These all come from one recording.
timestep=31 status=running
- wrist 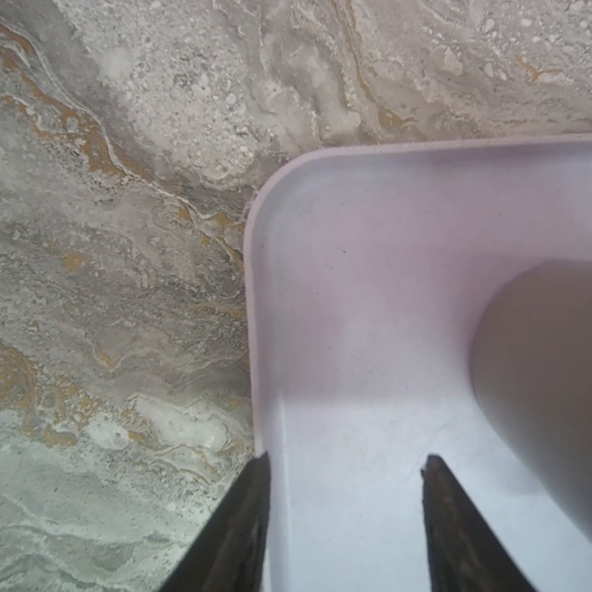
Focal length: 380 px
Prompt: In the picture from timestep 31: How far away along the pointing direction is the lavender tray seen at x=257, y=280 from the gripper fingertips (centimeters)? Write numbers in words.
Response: Six centimetres.

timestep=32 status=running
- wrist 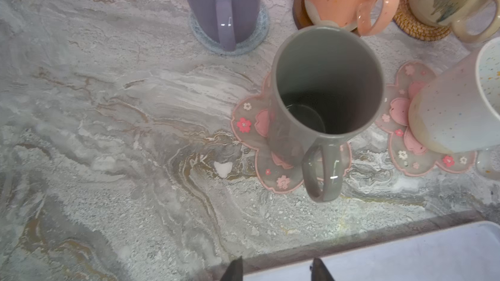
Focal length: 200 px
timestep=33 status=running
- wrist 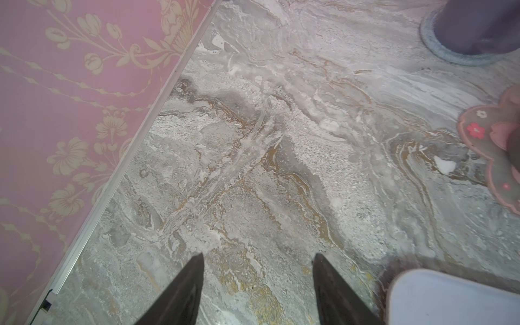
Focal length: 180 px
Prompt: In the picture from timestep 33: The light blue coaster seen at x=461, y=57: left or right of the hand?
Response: Right.

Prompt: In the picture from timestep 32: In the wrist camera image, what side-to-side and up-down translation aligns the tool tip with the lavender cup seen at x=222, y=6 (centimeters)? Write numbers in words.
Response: Left: five centimetres, up: twelve centimetres.

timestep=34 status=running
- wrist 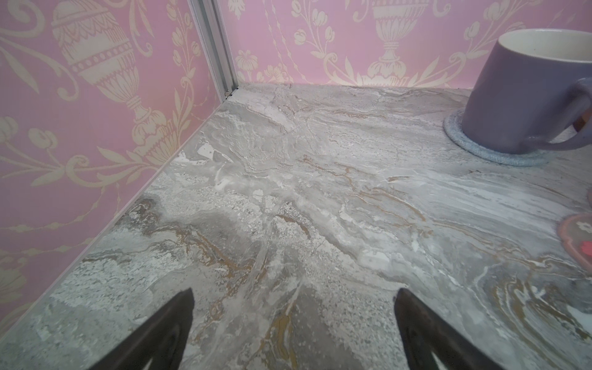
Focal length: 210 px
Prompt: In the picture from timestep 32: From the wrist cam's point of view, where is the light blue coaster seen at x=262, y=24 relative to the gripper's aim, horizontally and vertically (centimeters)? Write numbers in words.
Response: Left: two centimetres, up: eleven centimetres.

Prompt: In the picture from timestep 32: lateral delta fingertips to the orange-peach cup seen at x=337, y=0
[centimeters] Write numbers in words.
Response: Right: seven centimetres.

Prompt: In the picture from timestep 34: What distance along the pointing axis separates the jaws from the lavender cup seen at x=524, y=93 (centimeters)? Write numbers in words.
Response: Thirteen centimetres.

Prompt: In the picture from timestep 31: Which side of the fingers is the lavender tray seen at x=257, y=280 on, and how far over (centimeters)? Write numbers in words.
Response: Left: three centimetres.

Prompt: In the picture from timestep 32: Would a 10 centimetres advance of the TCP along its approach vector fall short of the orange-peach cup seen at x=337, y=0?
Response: Yes.

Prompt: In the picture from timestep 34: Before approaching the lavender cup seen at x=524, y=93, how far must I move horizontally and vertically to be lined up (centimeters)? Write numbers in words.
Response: Right: twenty-one centimetres, up: seven centimetres.

